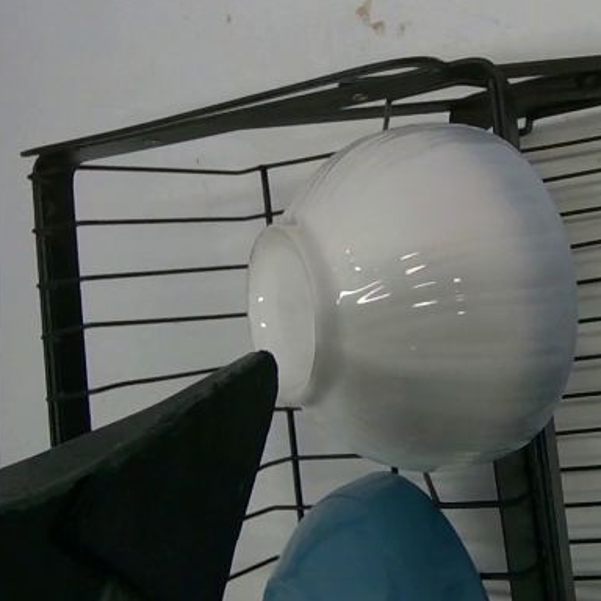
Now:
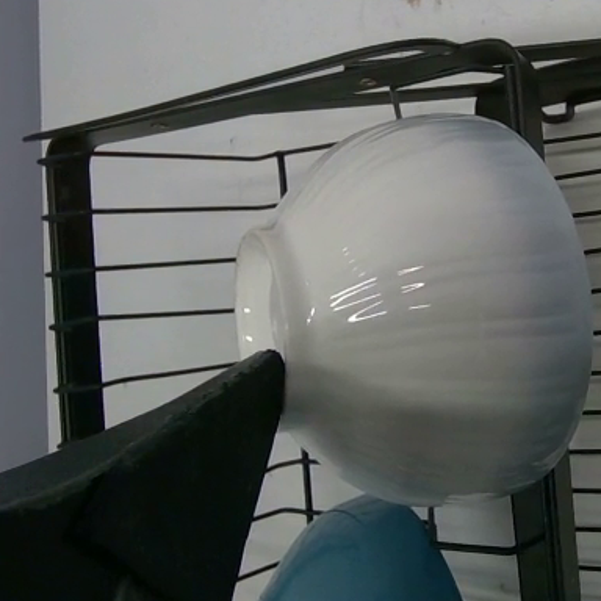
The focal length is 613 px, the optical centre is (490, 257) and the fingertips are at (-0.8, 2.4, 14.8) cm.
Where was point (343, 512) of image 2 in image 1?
[341, 496]
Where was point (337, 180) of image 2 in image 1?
[349, 180]
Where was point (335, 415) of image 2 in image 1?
[355, 392]
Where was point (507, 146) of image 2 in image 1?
[498, 149]
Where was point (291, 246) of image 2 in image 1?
[316, 237]
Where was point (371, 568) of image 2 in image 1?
[382, 535]
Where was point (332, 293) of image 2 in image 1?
[357, 277]
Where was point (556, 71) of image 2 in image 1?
[524, 87]
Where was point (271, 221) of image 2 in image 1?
[288, 218]
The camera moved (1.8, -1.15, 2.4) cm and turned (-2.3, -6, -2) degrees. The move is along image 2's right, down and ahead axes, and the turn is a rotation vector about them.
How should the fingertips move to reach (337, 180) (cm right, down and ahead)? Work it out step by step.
Same point in image 1: (349, 180)
Lens distortion: small
Corrected for the turn = (349, 180) rotated by (2.3, 6, 2) degrees = (418, 153)
Shift in x = 418 − 337 = 81 px
Pixels from centre = 418 − 490 = -72 px
Depth = (focal length × move right − pixels from centre × move ahead) ÷ shift = (613 × 1.8 − (-72) × 2.4) ÷ 81 = (1103.4 − (-172.8)) ÷ 81 = 1276.2 ÷ 81 = 15.8 cm
Right of the camera = (x − centre x) × depth ÷ focal length = (337 − 490) × 15.8 ÷ 613 = -3.9 cm
Down from the camera = (y − centre y) × depth ÷ focal length = (180 − 257) × 15.8 ÷ 613 = -2.0 cm
From the fingertips = (right, down, depth) − fingertips = (-3.9, -2.0, 15.8) − (-0.8, 2.4, 14.8) = (-3.1, -4.4, 1.0) cm
Would closing now pinch that exact spot? no
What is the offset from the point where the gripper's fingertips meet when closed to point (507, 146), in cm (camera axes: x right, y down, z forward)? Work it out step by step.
Same point in image 1: (498, 149)
Lens distortion: small
Corrected for the turn = (498, 149) rotated by (2.3, 6, 2) degrees = (567, 124)
Shift in x = 567 − 507 = 60 px
Pixels from centre = 567 − 490 = 77 px
Depth = (focal length × move right − pixels from centre × move ahead) ÷ shift = (613 × 1.8 − 77 × 2.4) ÷ 60 = (1103.4 − 184.8) ÷ 60 = 918.6 ÷ 60 = 15.3 cm
Right of the camera = (x − centre x) × depth ÷ focal length = (507 − 490) × 15.3 ÷ 613 = 0.4 cm
Down from the camera = (y − centre y) × depth ÷ focal length = (146 − 257) × 15.3 ÷ 613 = -2.8 cm
From the fingertips = (right, down, depth) − fingertips = (0.4, -2.8, 15.3) − (-0.8, 2.4, 14.8) = (1.2, -5.2, 0.5) cm
Would closing now pinch that exact spot? no
